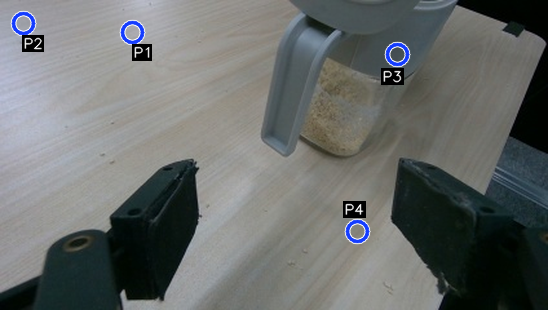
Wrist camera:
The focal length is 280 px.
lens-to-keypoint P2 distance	26 cm
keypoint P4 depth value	17 cm
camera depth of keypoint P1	27 cm
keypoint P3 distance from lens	14 cm
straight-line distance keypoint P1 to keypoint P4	27 cm
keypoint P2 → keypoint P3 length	32 cm
